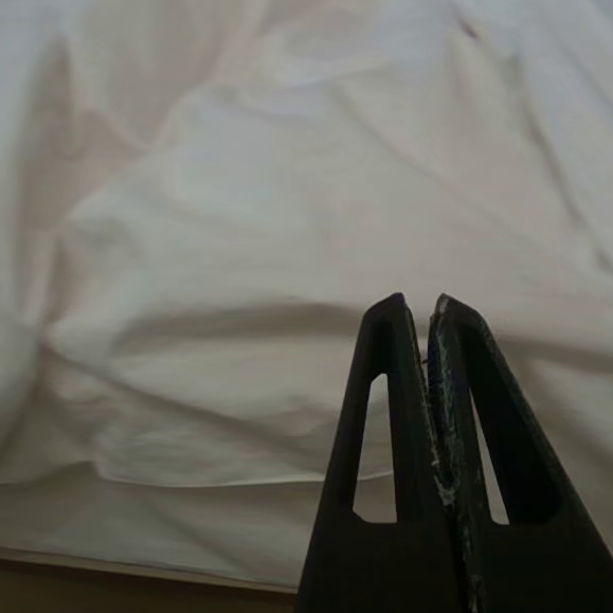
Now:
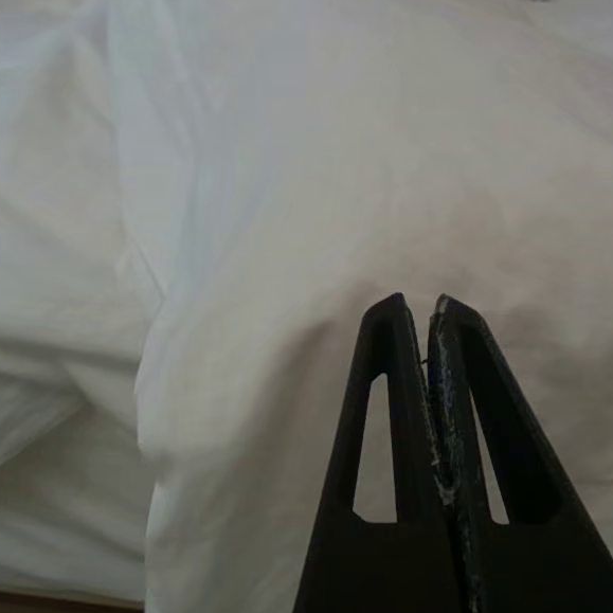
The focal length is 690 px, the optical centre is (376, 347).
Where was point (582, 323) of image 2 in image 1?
out of view
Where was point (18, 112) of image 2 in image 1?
[431, 109]
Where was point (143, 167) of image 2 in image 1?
[593, 164]
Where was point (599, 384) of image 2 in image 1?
out of view
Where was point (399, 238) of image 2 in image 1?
out of view
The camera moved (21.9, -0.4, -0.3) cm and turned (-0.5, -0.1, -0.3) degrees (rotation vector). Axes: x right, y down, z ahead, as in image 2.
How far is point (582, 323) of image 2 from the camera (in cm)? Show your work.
In image 1: out of view, so can't triangulate
Estimated depth ≈ 23.7 cm
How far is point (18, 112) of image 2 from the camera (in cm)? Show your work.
In image 1: (431, 109)
Lens distortion: small
With the camera's turn undone = (431, 109) rotated by (0.5, 0.1, 0.3) degrees = (434, 103)
Shift in x = 434 − 18 = 416 px
Pixels from centre = 434 − 376 = 58 px
Depth = (focal length × move right − pixels from centre × move ahead) / shift = (690 × 21.9 − 58 × (-0.3)) / 416 = (15111 − (-17.4)) / 416 = 15128.4 / 416 = 36.4 cm
